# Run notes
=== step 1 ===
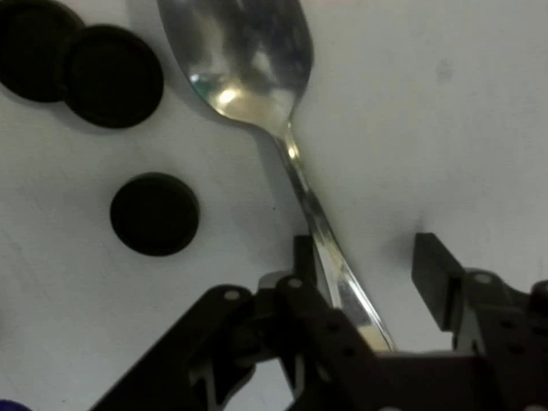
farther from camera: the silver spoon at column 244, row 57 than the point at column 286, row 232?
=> no
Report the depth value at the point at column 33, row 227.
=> roughly 160 millimetres
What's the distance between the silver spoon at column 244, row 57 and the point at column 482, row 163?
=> roughly 95 millimetres
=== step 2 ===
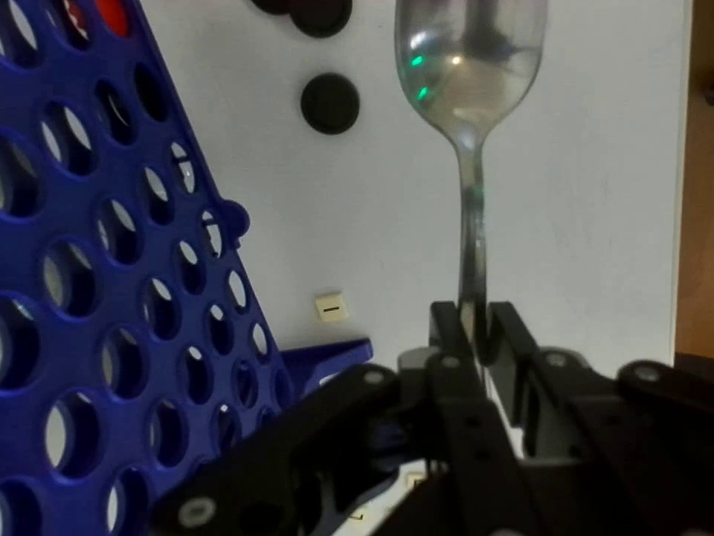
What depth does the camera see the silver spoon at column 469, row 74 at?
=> roughly 139 millimetres
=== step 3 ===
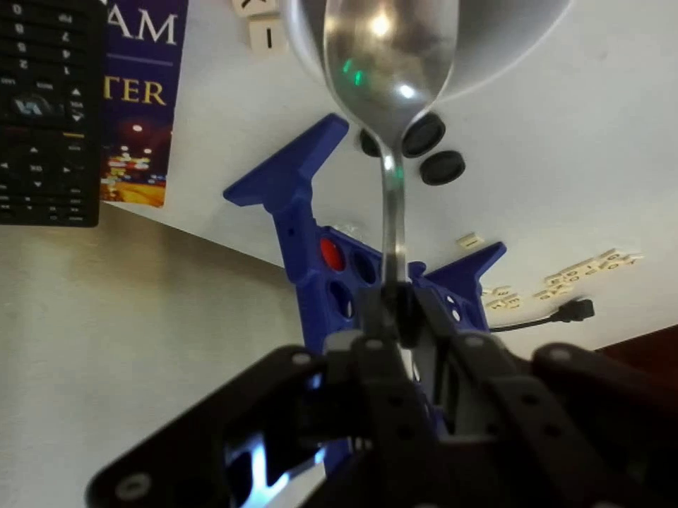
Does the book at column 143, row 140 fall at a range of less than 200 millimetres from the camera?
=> no
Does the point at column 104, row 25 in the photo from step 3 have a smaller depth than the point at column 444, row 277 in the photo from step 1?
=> no
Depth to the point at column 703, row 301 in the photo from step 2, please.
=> roughly 1008 millimetres
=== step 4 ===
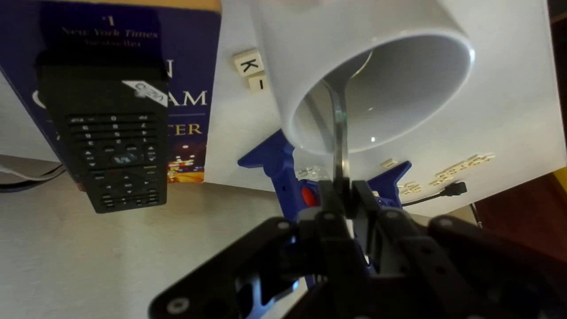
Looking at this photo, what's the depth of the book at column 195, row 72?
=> roughly 192 millimetres
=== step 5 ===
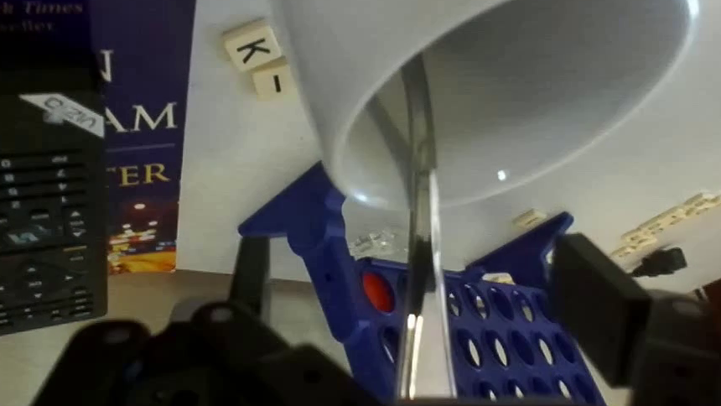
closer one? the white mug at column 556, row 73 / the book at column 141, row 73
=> the white mug
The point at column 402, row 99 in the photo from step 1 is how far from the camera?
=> roughly 145 millimetres
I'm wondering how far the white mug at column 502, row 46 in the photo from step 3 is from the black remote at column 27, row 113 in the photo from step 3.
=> roughly 174 millimetres
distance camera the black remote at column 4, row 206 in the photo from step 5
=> roughly 179 millimetres
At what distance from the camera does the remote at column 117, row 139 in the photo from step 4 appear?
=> roughly 186 millimetres
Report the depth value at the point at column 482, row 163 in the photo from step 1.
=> roughly 154 millimetres
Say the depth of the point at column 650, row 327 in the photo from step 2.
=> roughly 344 millimetres
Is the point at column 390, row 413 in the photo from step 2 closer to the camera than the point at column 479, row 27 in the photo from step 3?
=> yes
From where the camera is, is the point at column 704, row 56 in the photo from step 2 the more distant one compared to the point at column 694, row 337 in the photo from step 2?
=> no
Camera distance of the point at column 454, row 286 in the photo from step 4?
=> roughly 81 millimetres
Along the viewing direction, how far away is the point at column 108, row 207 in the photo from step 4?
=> roughly 257 millimetres
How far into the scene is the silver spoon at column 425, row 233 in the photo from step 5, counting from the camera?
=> roughly 166 millimetres
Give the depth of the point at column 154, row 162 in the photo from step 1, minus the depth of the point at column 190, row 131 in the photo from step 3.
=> -144 millimetres
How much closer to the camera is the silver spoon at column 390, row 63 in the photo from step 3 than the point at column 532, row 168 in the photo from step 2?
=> 156 millimetres
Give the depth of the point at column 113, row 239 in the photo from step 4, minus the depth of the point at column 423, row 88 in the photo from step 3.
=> 183 millimetres
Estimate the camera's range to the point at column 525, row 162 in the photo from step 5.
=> roughly 172 millimetres
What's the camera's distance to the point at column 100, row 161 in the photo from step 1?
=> roughly 151 millimetres
